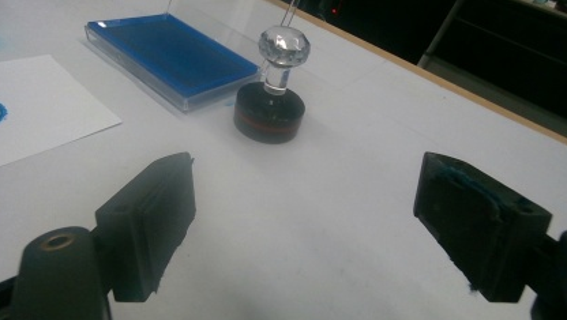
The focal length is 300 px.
Q: is the point at <473, 226> behind the stamp at <269, 113> depth-wise
A: No.
Q: What's the distance to the crystal knob at <284, 44> from the camera position, in m? Digits only.
A: 0.188
Q: Give me the range from the camera to the point at <284, 79>. Report lengths in m. Digits only.
A: 0.206
Q: Give an estimate of the distance between the crystal knob at <284, 44> and the point at <413, 248>. Report lengths in m. Digits only.
A: 0.151
